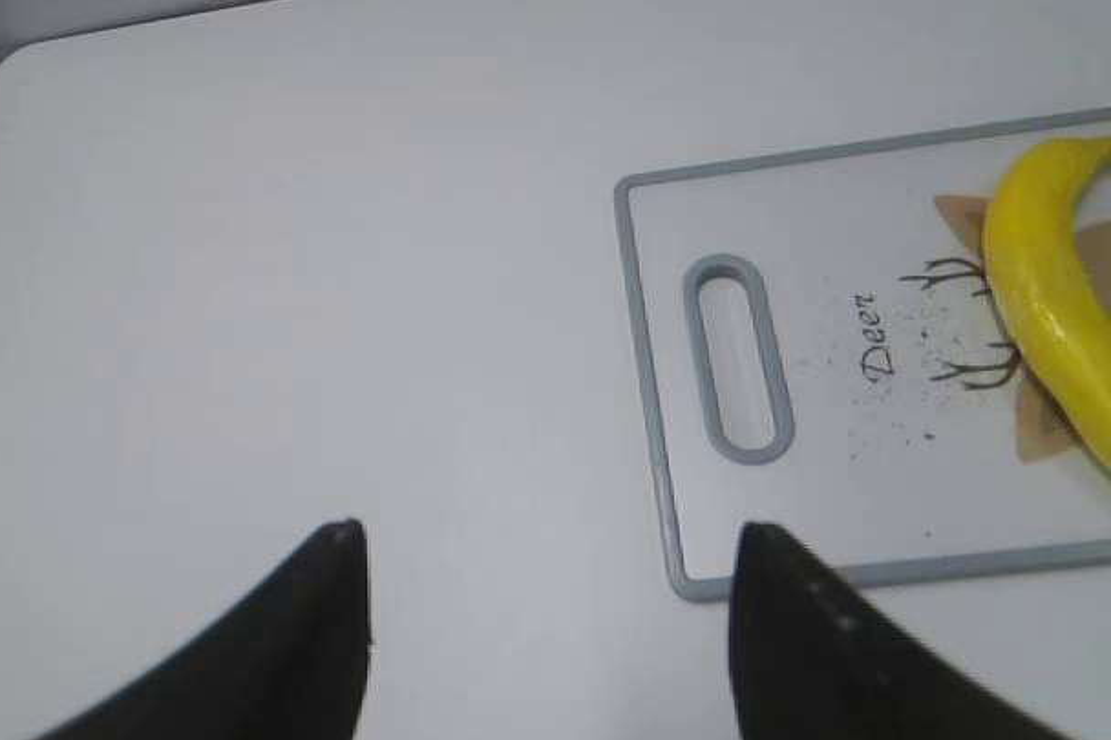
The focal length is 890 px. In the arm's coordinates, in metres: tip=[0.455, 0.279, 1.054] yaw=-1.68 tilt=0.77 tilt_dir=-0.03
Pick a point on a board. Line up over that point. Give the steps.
Board: at (837, 388)
Spot straight below the gripper: (586, 697)
Offset right in the image ≈ 0.119 m
Offset up in the image ≈ 0.136 m
Image right, in the arm's axes = (cos(yaw), sin(yaw)) = (cos(-1.68), sin(-1.68)) = (-0.109, -0.994)
Image up, in the arm's axes = (-sin(yaw), cos(yaw)) = (0.994, -0.109)
Move = offset right × image right + offset up × image up = 0.119 × (-0.109, -0.994) + 0.136 × (0.994, -0.109) = (0.122, -0.133) m
Goal = tip + move = (0.455, 0.279) + (0.122, -0.133) = (0.577, 0.146) m
Distance to move = √(0.122² + (-0.133)²) = 0.180 m
Already lined up (within 0.02 m)? 0.180 ≥ 0.02, so no
